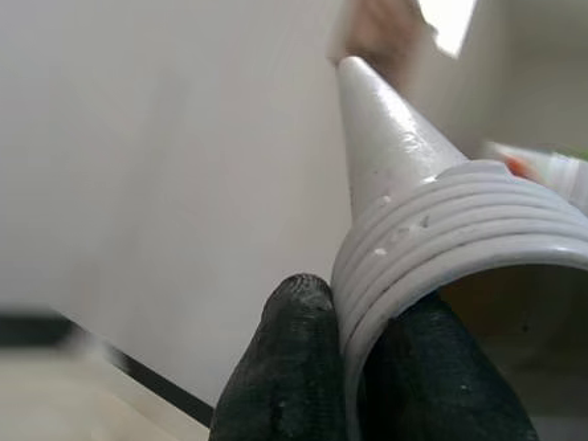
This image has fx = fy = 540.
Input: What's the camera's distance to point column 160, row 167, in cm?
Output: Its depth is about 83.2 cm.
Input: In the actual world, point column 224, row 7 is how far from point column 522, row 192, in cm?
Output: About 82.7 cm, straight-line.
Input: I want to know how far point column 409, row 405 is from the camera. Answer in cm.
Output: Close to 6.1 cm.
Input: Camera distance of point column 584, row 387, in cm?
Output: Somewhere near 8.5 cm.
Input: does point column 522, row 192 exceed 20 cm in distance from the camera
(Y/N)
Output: N.
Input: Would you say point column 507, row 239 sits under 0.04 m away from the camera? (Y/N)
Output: N.
